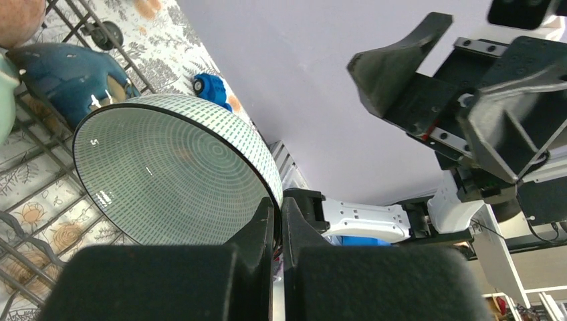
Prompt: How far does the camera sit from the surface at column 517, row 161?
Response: Roughly 7.2 inches from the viewpoint.

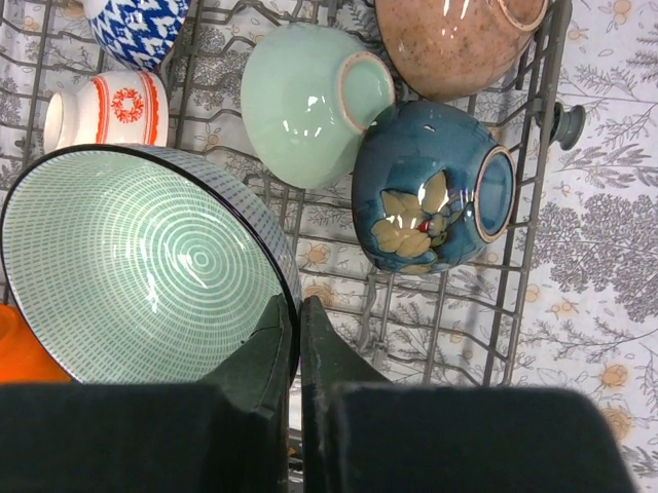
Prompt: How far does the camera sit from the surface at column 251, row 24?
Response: Roughly 15.1 inches from the viewpoint.

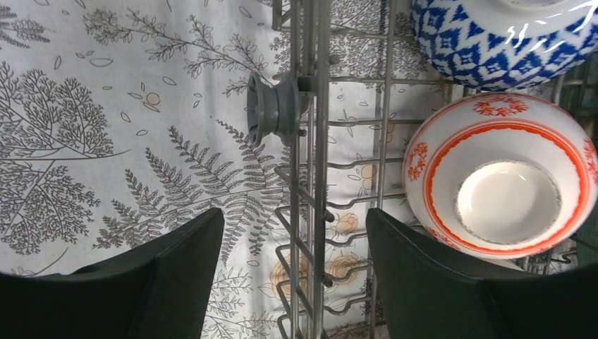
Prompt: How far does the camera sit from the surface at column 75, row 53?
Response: Roughly 6.5 inches from the viewpoint.

